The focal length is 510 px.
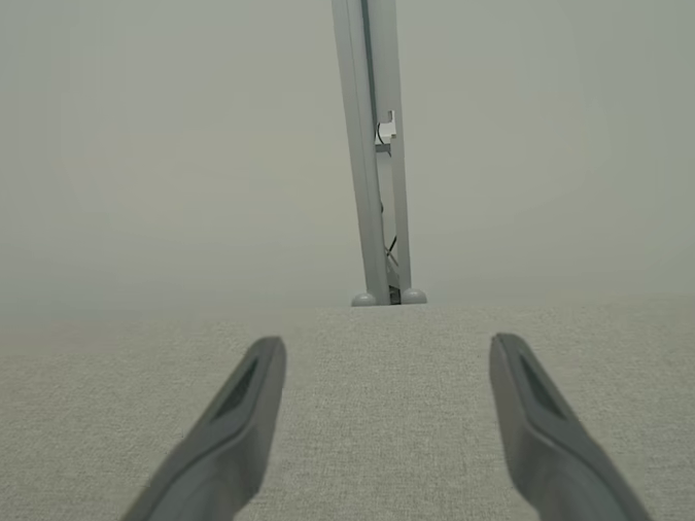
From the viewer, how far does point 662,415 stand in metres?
0.29

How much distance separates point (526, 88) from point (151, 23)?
46.6 centimetres

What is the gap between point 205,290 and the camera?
2.545 ft

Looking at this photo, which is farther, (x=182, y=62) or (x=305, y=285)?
(x=305, y=285)

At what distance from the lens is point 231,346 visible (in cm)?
42.4

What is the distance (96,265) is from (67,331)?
295mm

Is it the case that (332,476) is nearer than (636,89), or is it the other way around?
(332,476)

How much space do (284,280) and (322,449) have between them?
47.9 centimetres

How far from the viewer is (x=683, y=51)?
0.57 meters

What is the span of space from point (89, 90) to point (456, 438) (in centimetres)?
63.5

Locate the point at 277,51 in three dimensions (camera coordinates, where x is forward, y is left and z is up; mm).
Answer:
(636, 86, 257)

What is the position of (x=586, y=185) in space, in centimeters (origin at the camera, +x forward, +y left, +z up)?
(65.6, -31.4, 9.8)

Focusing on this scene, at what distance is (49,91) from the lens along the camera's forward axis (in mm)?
676

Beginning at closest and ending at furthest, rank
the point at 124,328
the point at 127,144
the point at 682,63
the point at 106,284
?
1. the point at 124,328
2. the point at 682,63
3. the point at 127,144
4. the point at 106,284

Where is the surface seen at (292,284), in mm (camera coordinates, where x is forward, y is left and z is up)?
(761, 81, -37)

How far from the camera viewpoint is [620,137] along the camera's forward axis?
2.051ft

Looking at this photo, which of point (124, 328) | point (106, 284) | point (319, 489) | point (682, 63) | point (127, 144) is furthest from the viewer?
point (106, 284)

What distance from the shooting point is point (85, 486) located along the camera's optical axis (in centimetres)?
29.0

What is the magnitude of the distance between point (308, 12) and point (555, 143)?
13.66 inches

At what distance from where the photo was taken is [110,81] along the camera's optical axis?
66.5 cm

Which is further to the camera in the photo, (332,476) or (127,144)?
(127,144)

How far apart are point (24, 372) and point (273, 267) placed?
0.37 metres

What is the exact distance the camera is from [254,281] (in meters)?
0.76
